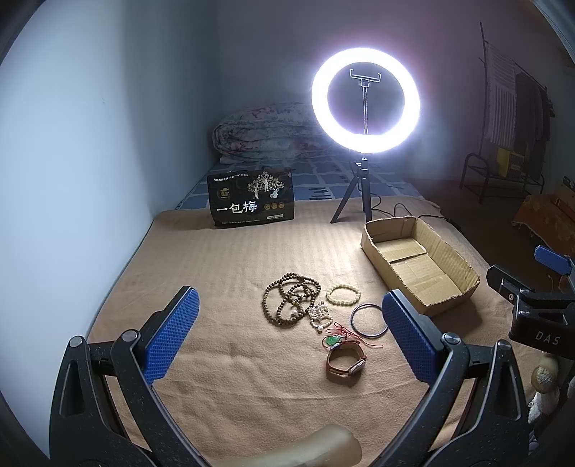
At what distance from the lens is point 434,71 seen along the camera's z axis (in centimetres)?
121.7

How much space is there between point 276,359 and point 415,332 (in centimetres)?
28.2

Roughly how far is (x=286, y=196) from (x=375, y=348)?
44.8cm

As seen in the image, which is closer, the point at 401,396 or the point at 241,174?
the point at 401,396

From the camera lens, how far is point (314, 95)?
1.420ft

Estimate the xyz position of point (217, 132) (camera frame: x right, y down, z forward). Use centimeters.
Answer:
(-39.8, -53.2, 112.7)

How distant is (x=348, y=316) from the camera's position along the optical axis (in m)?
0.35

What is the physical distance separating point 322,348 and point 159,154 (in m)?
0.78

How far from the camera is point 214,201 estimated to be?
1.900 ft

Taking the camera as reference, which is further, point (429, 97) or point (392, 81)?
point (429, 97)

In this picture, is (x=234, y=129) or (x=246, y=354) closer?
(x=246, y=354)

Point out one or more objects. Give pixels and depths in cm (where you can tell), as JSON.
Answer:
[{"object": "brown bead necklace", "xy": [289, 302]}, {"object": "dark bangle", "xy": [369, 320]}, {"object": "small white bead string", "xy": [319, 316]}, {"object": "brown-strap watch", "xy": [346, 363], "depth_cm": 27.7}, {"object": "pale bead bracelet", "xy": [343, 295]}, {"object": "black snack bag", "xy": [252, 203], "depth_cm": 60.1}]

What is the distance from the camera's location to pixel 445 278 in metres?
0.38

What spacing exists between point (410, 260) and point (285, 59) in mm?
1568

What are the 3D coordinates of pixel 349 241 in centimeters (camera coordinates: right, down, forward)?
(15.5, 3.9, 54.0)

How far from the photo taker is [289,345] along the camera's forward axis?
31.3cm

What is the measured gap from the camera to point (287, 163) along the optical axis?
1162 mm

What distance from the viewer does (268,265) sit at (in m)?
0.48
